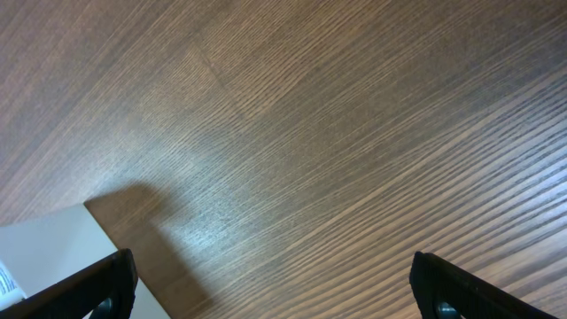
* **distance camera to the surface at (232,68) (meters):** 0.28
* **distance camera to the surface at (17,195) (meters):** 0.38
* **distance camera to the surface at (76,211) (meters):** 0.33
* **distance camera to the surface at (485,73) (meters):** 0.23
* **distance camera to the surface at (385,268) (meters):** 0.27
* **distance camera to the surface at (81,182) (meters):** 0.35
